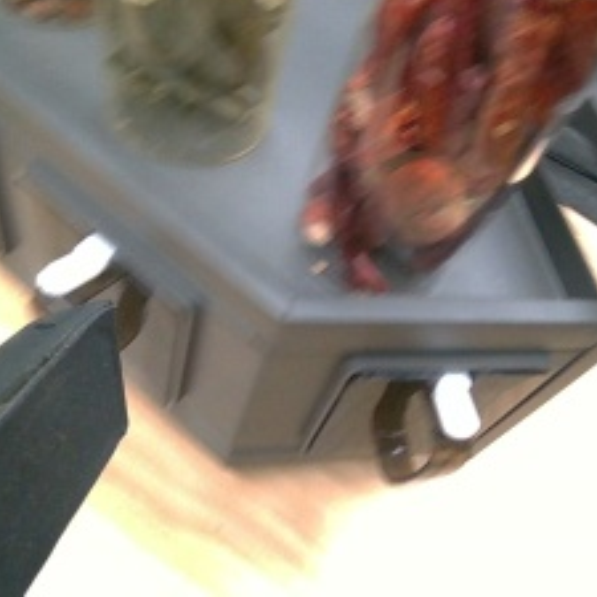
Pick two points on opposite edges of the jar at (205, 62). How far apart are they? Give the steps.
Physical size ≈ 5.8 cm
Edges: (110, 62), (277, 62)
Size in the image = 277 - 110 = 167 px
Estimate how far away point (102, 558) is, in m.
0.249
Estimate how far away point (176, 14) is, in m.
0.181
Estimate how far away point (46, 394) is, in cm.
6.9
